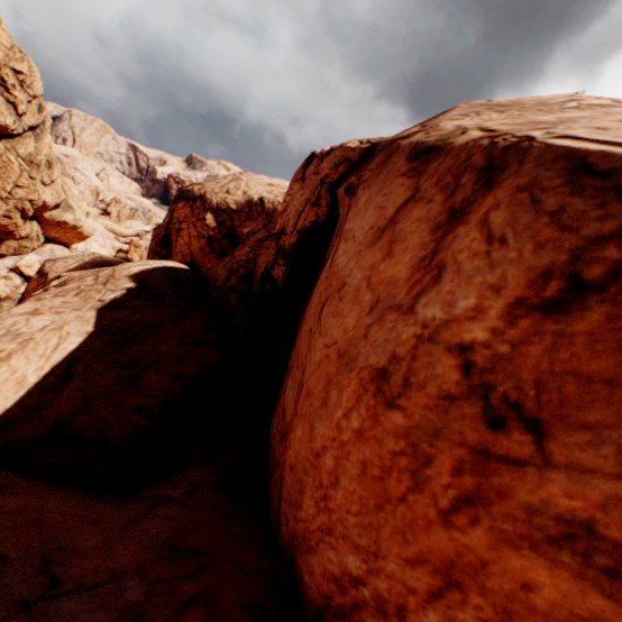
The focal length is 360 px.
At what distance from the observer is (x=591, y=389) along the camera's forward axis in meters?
3.16

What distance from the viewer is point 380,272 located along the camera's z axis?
601 centimetres

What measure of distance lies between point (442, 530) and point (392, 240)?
4.13 metres

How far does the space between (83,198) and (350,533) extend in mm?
73501

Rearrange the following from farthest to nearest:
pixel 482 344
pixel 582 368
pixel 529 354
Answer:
pixel 482 344 → pixel 529 354 → pixel 582 368

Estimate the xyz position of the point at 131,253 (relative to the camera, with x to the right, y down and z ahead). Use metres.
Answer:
(-29.08, -9.60, 58.53)

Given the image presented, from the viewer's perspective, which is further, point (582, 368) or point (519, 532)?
point (519, 532)

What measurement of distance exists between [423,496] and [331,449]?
154 cm

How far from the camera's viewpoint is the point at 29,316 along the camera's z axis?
13205 millimetres

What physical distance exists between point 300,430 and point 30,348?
31.9 feet

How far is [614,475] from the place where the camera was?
3.13 meters

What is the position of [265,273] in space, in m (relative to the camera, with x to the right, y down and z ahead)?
(-1.97, -1.69, 15.62)

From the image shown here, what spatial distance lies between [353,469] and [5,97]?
175ft

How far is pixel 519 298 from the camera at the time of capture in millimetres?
3574

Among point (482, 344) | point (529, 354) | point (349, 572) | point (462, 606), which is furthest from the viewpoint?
point (349, 572)

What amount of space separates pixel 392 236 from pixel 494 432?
3.51 metres

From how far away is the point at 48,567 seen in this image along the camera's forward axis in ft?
17.9

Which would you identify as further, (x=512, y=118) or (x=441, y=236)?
(x=512, y=118)

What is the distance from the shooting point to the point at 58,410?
1001cm

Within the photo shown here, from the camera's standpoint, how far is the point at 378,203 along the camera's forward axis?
24.1 ft

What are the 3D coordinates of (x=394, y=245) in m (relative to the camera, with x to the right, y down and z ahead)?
(1.39, -1.11, 5.89)

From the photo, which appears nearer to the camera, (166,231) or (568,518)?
(568,518)

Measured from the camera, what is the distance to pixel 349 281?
23.4 feet
